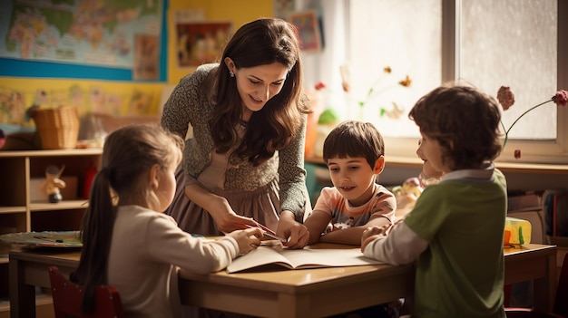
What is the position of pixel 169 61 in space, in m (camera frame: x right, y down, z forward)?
(-0.73, -0.62, 4.92)

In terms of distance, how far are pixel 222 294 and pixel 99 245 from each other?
31 centimetres

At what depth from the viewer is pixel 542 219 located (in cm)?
315

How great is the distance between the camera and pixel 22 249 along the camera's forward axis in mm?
2123

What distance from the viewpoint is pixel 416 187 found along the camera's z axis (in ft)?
11.0

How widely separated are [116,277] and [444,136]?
823 mm

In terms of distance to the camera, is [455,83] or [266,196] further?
[266,196]

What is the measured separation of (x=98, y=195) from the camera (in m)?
1.80

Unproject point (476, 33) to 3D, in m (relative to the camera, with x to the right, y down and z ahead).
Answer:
(0.93, -0.61, 3.71)

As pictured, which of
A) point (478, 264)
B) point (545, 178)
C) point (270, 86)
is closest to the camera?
point (478, 264)

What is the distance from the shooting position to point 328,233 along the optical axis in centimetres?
221

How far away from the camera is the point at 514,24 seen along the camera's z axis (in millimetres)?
3561

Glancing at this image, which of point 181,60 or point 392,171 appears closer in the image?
point 392,171

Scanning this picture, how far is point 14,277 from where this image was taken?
2098 mm

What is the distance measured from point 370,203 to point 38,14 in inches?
110

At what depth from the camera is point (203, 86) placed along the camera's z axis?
240cm

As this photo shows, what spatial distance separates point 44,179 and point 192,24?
137 centimetres

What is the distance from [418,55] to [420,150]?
202cm

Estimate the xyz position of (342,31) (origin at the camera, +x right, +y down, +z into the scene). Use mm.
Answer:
(329, -720, 4344)

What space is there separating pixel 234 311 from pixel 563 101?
5.64 ft

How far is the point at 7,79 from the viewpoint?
4.23 metres

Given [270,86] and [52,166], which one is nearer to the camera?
[270,86]

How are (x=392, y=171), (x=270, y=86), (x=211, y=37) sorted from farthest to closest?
(x=211, y=37) → (x=392, y=171) → (x=270, y=86)
